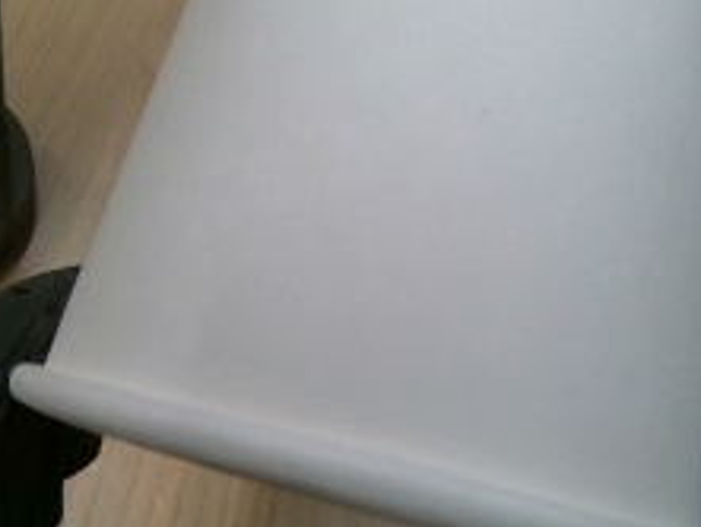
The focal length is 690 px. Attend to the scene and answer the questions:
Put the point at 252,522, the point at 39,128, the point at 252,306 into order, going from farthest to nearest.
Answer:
the point at 39,128 > the point at 252,522 > the point at 252,306

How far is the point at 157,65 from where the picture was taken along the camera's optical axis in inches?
11.29

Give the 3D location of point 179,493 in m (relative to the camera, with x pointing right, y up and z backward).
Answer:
(-0.047, -0.063, -0.182)

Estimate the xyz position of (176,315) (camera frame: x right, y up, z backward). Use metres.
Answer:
(-0.016, -0.005, -0.063)

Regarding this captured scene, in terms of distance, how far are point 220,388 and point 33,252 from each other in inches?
7.10

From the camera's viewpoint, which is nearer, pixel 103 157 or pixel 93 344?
pixel 93 344

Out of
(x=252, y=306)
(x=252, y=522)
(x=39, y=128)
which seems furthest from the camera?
(x=39, y=128)

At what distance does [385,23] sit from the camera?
67mm

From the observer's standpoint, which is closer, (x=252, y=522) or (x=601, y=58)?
(x=601, y=58)

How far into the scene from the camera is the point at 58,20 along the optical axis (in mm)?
286

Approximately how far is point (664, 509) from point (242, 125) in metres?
0.05

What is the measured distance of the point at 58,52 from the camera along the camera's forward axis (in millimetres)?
274

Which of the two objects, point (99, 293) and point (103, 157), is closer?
point (99, 293)

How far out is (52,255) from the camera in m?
0.21

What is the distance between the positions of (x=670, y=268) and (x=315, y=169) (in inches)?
1.34

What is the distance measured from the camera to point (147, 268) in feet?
0.22

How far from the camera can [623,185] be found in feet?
0.22

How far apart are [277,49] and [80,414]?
0.132 feet

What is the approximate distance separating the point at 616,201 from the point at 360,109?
0.03 meters

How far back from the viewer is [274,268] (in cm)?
6.2

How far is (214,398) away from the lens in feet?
0.19

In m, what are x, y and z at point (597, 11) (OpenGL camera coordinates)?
(0.023, 0.024, -0.069)
